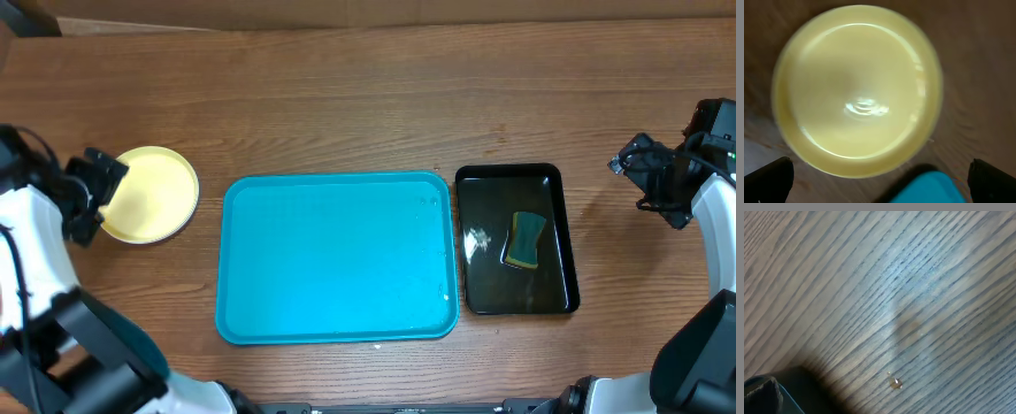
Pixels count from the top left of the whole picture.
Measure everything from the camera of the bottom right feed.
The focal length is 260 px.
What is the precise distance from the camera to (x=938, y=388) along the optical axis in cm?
20.2

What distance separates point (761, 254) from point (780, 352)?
0.299 feet

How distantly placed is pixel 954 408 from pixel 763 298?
0.19 meters

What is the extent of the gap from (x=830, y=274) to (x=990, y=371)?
15.0cm

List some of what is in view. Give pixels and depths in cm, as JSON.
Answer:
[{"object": "small crumb", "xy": [896, 382], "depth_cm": 21.2}]

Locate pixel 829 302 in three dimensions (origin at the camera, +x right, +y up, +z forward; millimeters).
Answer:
(-43, 9, 221)

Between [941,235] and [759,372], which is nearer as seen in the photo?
[941,235]

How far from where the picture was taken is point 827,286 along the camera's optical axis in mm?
219

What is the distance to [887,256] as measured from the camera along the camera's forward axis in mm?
201

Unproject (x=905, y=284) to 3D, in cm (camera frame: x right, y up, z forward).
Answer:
(2.0, 2.3, 19.9)

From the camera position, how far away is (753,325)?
247 millimetres

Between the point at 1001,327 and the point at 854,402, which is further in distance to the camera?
the point at 854,402

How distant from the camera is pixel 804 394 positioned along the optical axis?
0.20 meters

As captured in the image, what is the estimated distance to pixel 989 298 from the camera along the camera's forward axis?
7.14 inches

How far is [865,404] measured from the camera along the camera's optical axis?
22.3 cm

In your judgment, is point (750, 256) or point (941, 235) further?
point (750, 256)

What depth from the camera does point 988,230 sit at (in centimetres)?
17.5

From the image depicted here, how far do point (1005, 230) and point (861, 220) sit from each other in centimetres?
11.0
